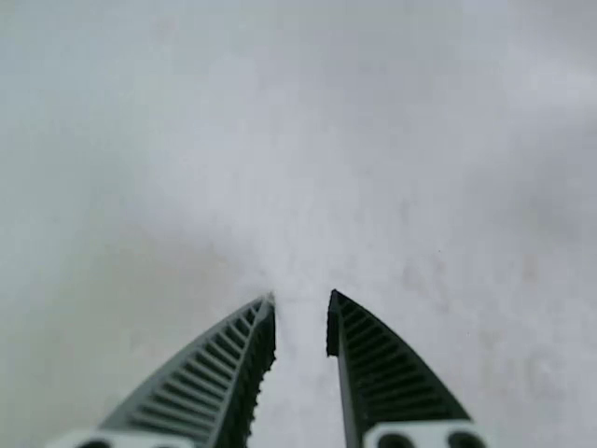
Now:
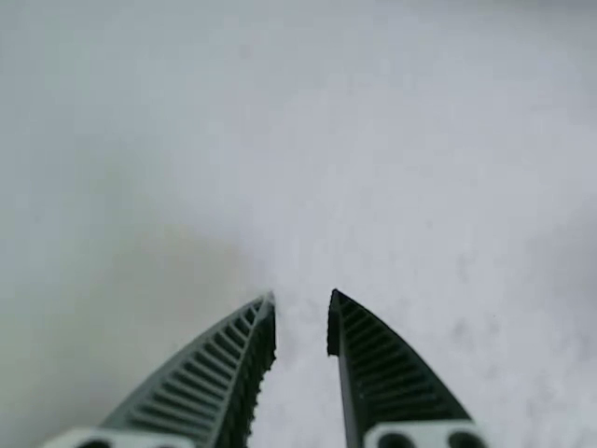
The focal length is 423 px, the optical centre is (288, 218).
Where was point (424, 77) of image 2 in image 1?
[356, 14]
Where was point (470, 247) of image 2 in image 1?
[419, 182]
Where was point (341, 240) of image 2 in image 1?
[291, 196]
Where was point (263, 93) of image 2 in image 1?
[193, 59]
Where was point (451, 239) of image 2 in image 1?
[399, 177]
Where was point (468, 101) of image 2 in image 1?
[403, 32]
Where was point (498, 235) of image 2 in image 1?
[445, 165]
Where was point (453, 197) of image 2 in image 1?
[397, 134]
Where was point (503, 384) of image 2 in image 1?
[463, 308]
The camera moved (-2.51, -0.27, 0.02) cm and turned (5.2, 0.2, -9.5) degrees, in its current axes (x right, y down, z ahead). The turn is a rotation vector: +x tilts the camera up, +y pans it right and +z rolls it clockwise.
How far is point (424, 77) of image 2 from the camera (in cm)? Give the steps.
Match in image 1: (356, 14)
Lens distortion: small
With the camera's turn undone = (356, 14) rotated by (-5.2, -0.2, 9.5) degrees = (380, 73)
Disparity in x = 380 - 424 = -44 px
Pixels from centre = 380 - 288 = 92 px
Depth = (focal length · move right - pixels from centre · move ahead) / disparity = (423 · (-2.51) - 92 · 0.02) / (-44) = (-1061.73 - 1.84) / (-44) = -1063.57 / (-44) = 24.2 cm
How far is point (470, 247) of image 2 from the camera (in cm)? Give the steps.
Match in image 1: (419, 182)
Lens distortion: small
With the camera's turn undone = (419, 182) rotated by (-5.2, -0.2, 9.5) degrees = (418, 242)
Disparity in x = 418 - 470 = -52 px
Pixels from centre = 418 - 288 = 130 px
Depth = (focal length · move right - pixels from centre · move ahead) / disparity = (423 · (-2.51) - 130 · 0.02) / (-52) = (-1061.73 - 2.6) / (-52) = -1064.33 / (-52) = 20.5 cm
